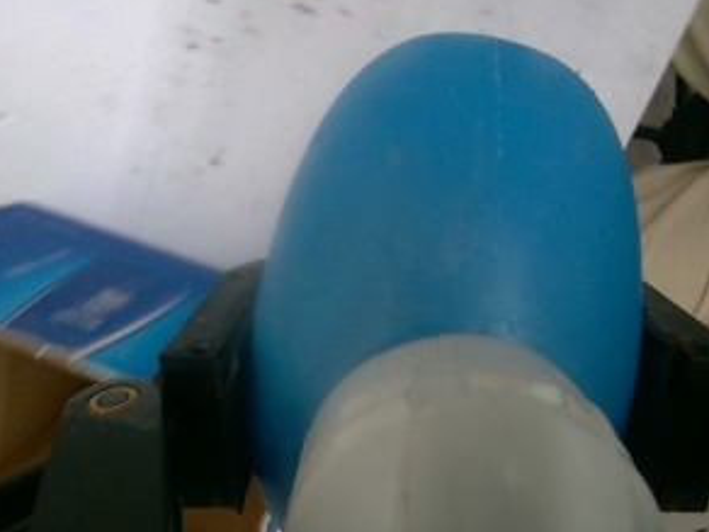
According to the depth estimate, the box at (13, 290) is 11.6 inches from the camera.
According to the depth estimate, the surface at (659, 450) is 3.1 inches from the camera.
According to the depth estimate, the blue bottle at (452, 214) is 2.8 inches from the camera.
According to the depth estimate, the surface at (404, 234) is 2.9 inches from the camera.
